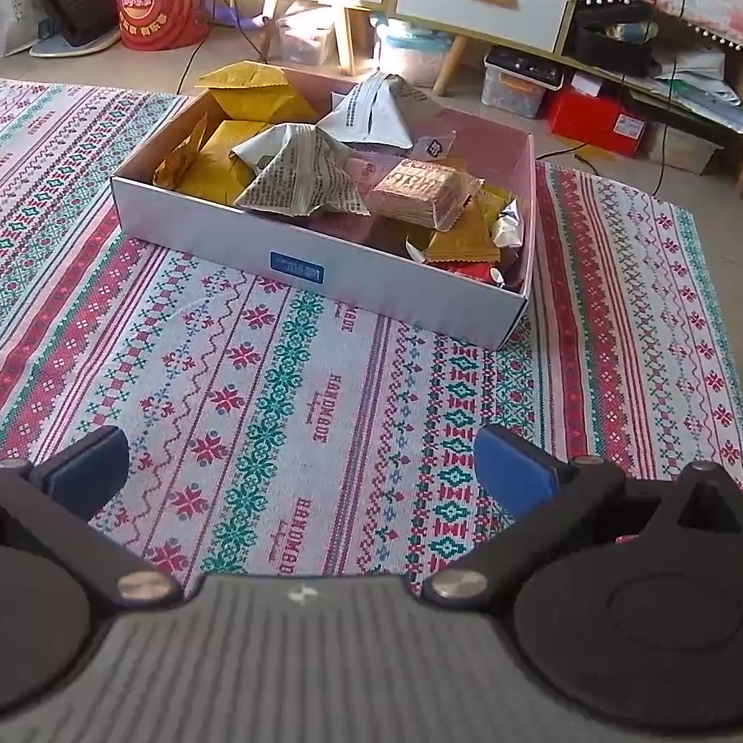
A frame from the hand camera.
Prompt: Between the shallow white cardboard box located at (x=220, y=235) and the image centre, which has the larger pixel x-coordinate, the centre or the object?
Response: The centre.

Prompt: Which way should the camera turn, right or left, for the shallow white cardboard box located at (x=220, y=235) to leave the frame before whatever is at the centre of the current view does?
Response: Right.

